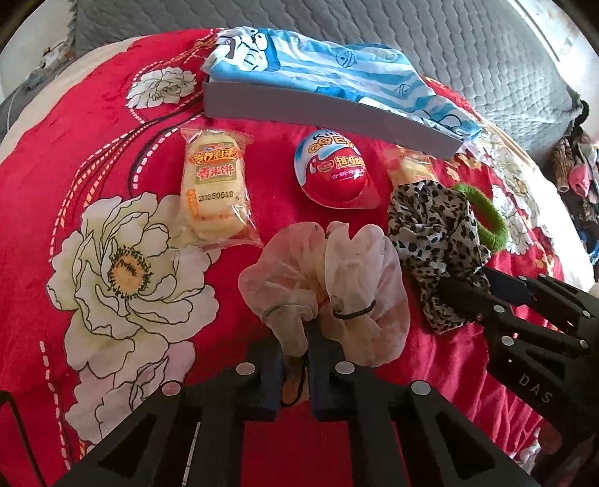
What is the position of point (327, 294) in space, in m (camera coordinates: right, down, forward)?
(0.013, 0.023, 0.109)

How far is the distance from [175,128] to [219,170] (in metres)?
0.086

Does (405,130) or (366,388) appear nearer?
(366,388)

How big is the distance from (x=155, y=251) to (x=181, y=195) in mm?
37

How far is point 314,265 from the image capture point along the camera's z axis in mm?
112

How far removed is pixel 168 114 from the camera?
0.178 meters

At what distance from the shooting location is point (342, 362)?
0.258 feet

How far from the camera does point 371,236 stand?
0.395 ft

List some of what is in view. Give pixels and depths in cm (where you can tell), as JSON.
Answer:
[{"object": "red blanket", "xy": [106, 119]}, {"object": "cream scrunchie", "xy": [325, 288], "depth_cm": 10.7}]

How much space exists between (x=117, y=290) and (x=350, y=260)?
0.414ft

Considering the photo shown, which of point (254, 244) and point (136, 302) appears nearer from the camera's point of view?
point (136, 302)

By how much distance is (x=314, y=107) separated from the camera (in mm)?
210

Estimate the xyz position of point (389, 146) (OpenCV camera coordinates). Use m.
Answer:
(0.096, -0.105, 0.234)

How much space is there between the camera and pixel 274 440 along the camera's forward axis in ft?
0.309

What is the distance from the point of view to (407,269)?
156 mm

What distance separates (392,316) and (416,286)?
0.057 m

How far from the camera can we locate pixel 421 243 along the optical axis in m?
0.147

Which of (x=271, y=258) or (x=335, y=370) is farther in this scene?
(x=271, y=258)
